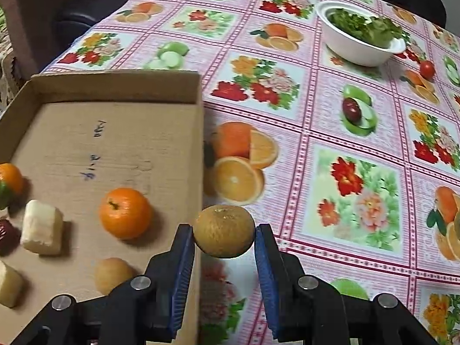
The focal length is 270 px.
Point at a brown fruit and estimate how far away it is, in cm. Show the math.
Position in the image: (223, 231)
Edge pixels: (193, 231), (255, 231)
Span in the image = 255 - 193 = 62 px
Real span ≈ 2.8 cm
Depth = focal length * real span / span in the image = 270 * 2.8 / 62 = 12.2 cm
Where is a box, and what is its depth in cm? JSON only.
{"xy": [115, 156], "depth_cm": 22.6}
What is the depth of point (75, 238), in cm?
17.6
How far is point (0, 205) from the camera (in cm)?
16.6
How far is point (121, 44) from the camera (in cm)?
34.8
